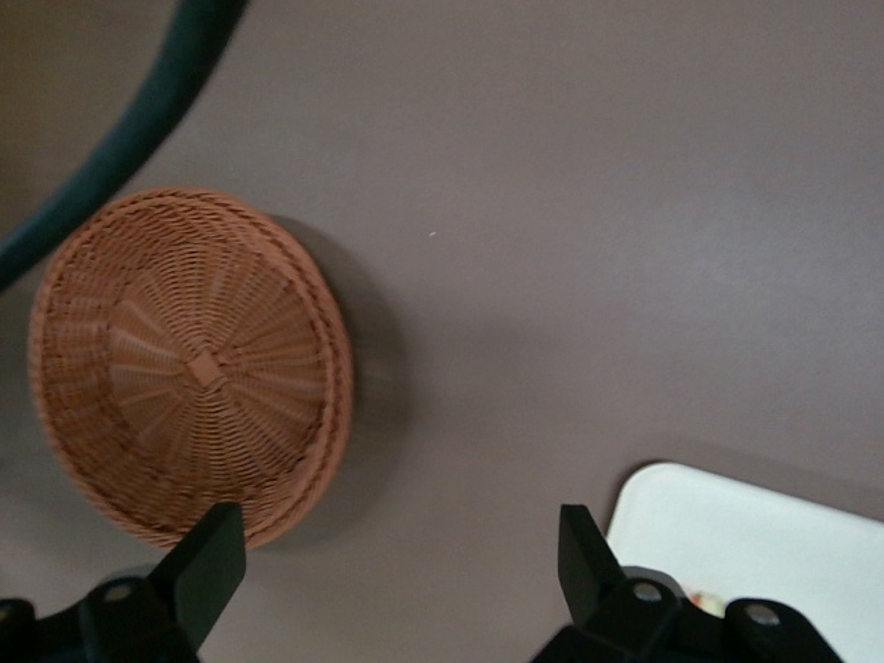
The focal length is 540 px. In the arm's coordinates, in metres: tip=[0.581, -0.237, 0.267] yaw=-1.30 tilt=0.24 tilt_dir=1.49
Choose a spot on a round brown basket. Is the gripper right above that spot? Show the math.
Round brown basket: at (191, 366)
Where the gripper would land: (503, 377)
Error right in the picture ~ -0.266 m
Error up in the picture ~ 0.006 m
Picture right, in the arm's axes = (cos(yaw), sin(yaw)) = (cos(-1.30), sin(-1.30)) = (0.267, -0.964)
Picture up, in the arm's axes = (-sin(yaw), cos(yaw)) = (0.964, 0.267)
Move = error right * picture right + error up * picture up = -0.266 * (0.267, -0.964) + 0.006 * (0.964, 0.267) = (-0.065, 0.258) m
Target = tip + move = (0.581, -0.237) + (-0.065, 0.258) = (0.516, 0.021) m
Distance to move = sqrt((-0.065)**2 + 0.258**2) = 0.266 m
Lined up (within 0.02 m)? 0.266 >= 0.02, so no
